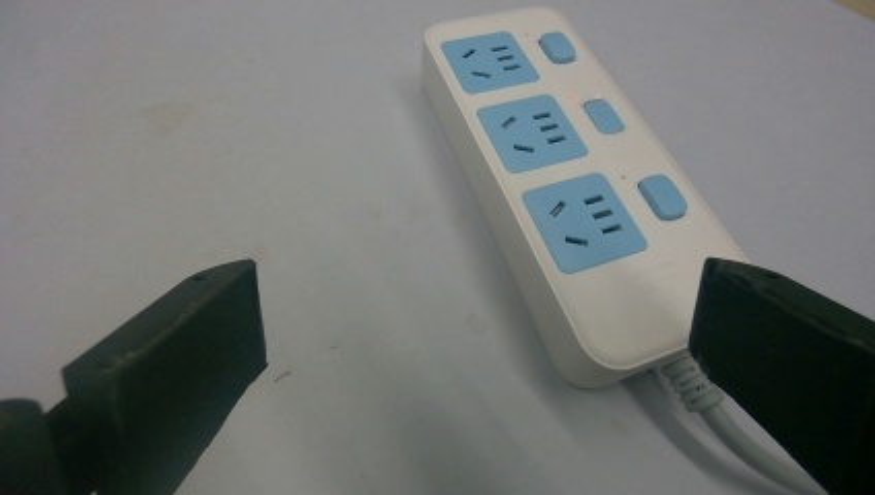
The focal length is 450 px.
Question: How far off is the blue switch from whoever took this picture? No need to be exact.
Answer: about 16 centimetres

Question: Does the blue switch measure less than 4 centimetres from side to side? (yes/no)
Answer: yes

